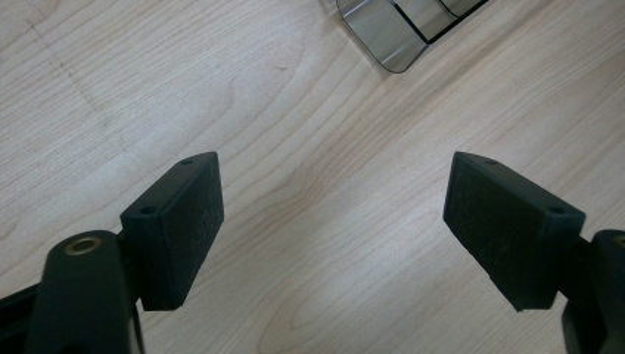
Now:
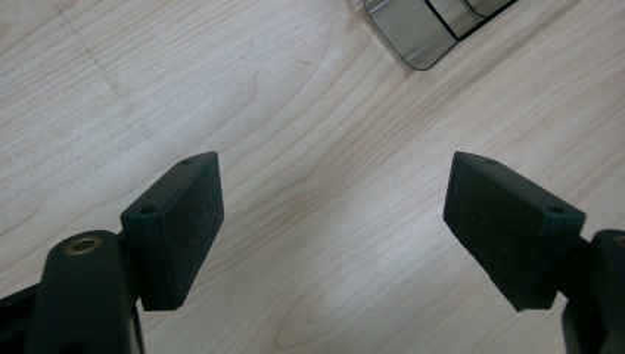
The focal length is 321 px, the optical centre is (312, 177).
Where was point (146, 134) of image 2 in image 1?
[123, 147]
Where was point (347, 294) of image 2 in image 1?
[329, 299]
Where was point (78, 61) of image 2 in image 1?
[53, 75]
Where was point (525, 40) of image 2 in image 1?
[502, 39]
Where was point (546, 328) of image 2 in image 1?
[530, 325]
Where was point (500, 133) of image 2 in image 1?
[479, 132]
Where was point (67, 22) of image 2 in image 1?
[39, 37]
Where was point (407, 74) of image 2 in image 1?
[384, 77]
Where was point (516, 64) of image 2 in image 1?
[494, 62]
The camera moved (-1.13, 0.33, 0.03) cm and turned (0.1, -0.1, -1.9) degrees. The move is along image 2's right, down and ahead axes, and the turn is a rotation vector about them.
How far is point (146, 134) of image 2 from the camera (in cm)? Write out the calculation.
In image 1: (123, 147)
Lens distortion: small
Corrected for the turn = (123, 147) rotated by (-0.1, 0.1, 1.9) degrees = (125, 141)
Shift in x = 125 − 146 = -21 px
Pixels from centre = 125 − 312 = -187 px
Depth = (focal length × move right − pixels from centre × move ahead) / shift = (321 × (-1.13) − (-187) × 0.03) / (-21) = (-362.73 − (-5.61)) / (-21) = -357.12 / (-21) = 17.0 cm
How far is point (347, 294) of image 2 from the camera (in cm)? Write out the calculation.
In image 1: (329, 299)
Lens distortion: small
Corrected for the turn = (329, 299) rotated by (-0.1, 0.1, 1.9) degrees = (326, 300)
Shift in x = 326 − 347 = -21 px
Pixels from centre = 326 − 312 = 14 px
Depth = (focal length × move right − pixels from centre × move ahead) / shift = (321 × (-1.13) − 14 × 0.03) / (-21) = (-362.73 − 0.42) / (-21) = -363.15 / (-21) = 17.3 cm
